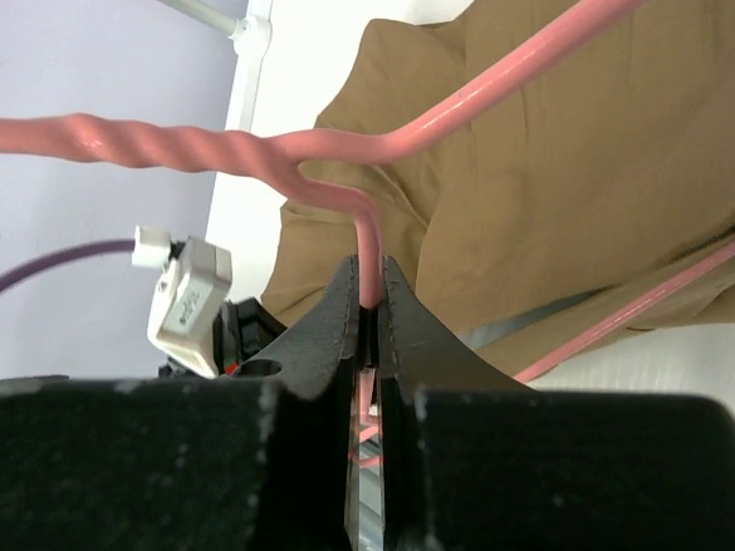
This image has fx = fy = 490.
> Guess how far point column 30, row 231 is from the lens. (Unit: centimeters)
65.7 centimeters
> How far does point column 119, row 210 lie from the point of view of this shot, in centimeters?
73.0 centimeters
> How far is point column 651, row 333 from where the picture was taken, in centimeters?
28.5 centimeters
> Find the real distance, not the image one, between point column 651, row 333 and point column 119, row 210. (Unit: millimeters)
709 millimeters
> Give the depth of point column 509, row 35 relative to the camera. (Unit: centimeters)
40.5 centimeters
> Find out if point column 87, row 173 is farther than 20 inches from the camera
yes
